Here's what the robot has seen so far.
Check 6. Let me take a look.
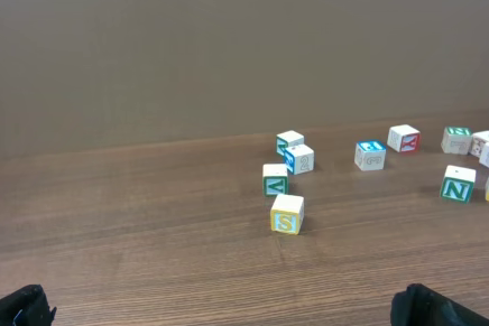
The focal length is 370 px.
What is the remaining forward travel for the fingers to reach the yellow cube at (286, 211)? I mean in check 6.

The fingertips would draw even with the yellow cube at (286, 211) after a forward move of 252 millimeters.

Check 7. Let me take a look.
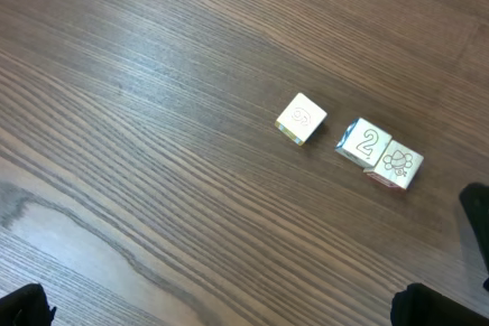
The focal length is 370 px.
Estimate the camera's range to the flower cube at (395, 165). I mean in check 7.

The z-distance from the camera to the flower cube at (395, 165) is 290 millimeters.

